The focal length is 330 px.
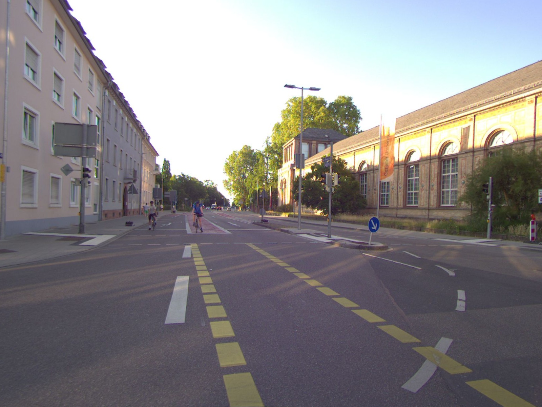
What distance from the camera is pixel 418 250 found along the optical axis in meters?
12.0

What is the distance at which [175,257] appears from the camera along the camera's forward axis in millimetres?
9064

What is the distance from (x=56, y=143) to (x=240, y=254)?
11.7 meters

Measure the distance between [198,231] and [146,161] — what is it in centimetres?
4325

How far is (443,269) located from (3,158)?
51.0ft

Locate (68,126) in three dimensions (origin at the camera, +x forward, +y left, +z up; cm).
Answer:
(1574, 975, 355)

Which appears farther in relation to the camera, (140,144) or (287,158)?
(287,158)

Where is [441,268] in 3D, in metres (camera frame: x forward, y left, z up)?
(8.28, -4.15, -1.54)

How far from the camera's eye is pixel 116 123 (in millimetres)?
33557

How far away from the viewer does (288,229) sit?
1918cm

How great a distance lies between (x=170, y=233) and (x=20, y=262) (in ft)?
26.2

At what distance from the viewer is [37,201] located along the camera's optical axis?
624 inches

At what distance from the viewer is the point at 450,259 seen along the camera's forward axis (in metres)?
10.0

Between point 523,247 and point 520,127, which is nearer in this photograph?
point 523,247

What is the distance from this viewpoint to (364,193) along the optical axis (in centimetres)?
4498

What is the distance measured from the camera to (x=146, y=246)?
11272 mm

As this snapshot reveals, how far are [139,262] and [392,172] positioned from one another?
116 ft

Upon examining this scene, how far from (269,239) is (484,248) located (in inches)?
355

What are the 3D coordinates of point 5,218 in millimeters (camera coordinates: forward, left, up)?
(12921, 10570, -571)

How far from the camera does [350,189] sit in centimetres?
4082

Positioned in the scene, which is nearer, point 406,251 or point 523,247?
point 406,251

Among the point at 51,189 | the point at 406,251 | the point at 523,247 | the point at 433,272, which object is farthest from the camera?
the point at 51,189

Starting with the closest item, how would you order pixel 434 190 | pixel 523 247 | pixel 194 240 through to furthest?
pixel 194 240, pixel 523 247, pixel 434 190
